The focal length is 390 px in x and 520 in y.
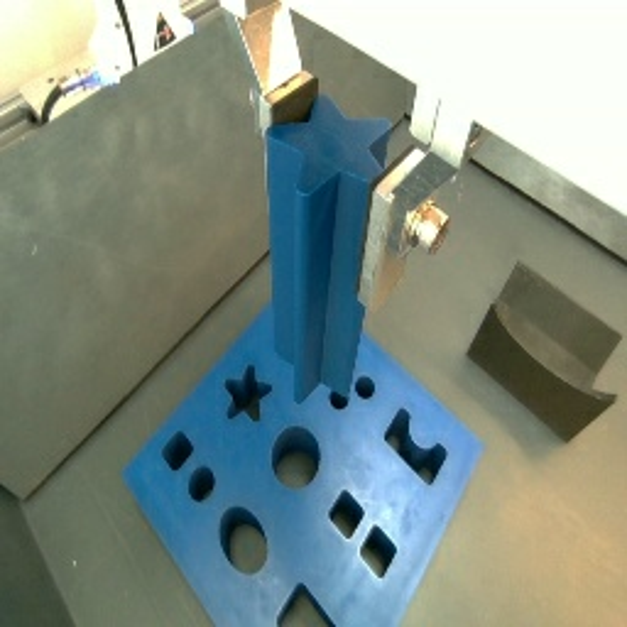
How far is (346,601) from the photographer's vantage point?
0.933ft

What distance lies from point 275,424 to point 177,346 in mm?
158

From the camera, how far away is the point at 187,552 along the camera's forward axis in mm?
299

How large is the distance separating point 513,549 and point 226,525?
10.10 inches

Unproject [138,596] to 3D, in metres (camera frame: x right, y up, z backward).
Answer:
(-0.145, -0.182, -0.328)

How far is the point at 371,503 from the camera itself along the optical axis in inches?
12.39

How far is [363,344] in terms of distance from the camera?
1.250ft

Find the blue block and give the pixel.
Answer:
(307, 481)

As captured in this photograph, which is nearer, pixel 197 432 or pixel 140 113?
pixel 197 432

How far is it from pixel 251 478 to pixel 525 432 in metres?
0.28

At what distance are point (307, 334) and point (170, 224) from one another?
324 millimetres

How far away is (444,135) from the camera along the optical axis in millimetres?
99

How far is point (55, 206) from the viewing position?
1.188 feet

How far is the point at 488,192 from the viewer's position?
1.807 feet

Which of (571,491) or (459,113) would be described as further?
(571,491)

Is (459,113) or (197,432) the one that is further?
(197,432)

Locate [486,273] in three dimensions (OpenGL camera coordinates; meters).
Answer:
(0.229, 0.041, -0.485)

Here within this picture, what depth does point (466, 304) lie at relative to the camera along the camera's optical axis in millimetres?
463
